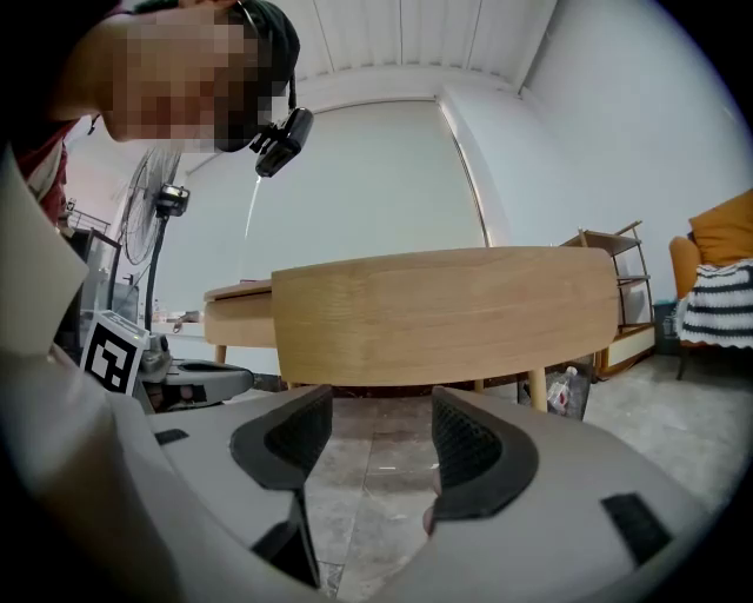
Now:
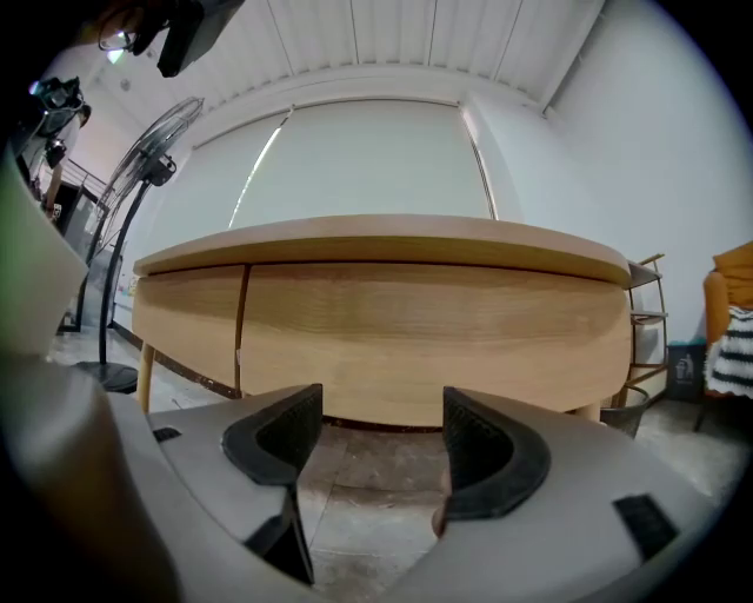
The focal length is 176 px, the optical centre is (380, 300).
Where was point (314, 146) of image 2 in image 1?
[306, 160]
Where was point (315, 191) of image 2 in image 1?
[316, 203]
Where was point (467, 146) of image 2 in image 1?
[448, 140]
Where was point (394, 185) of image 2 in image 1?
[385, 188]
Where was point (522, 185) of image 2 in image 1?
[500, 173]
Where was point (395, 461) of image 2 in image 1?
[416, 411]
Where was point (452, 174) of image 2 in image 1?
[436, 170]
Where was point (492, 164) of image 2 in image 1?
[471, 155]
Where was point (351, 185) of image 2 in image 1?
[347, 194]
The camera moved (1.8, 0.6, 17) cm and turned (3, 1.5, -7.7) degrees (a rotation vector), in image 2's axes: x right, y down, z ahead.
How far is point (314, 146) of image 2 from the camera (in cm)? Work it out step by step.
In image 1: (306, 160)
Lens distortion: too large to triangulate
Depth by eye ~ 106.6 cm
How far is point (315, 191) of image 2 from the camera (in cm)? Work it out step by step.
In image 1: (316, 203)
Lens distortion: too large to triangulate
Depth by eye ~ 98.0 cm
